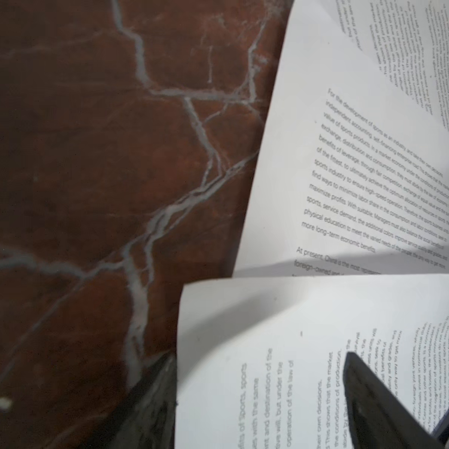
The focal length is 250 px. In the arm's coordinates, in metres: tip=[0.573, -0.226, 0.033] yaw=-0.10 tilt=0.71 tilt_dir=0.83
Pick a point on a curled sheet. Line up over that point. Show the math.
Curled sheet: pixel (289, 329)
Where the gripper would land: (238, 351)
Offset right in the picture ≈ 0.027 m
Offset up in the picture ≈ 0.005 m
Picture right, in the arm's axes = (cos(yaw), sin(yaw)) = (cos(-0.10), sin(-0.10)) = (0.995, -0.100)
Picture up, in the arm's axes = (-sin(yaw), cos(yaw)) = (0.100, 0.995)
Move = offset right × picture right + offset up × picture up = 0.027 × (0.995, -0.100) + 0.005 × (0.100, 0.995) = (0.027, 0.002) m
New position = tip + move = (0.573, -0.226) + (0.027, 0.002) = (0.600, -0.224) m
Distance to move = √(0.027² + 0.002²) = 0.027 m
Already lined up (within 0.02 m)? 0.027 ≥ 0.02, so no
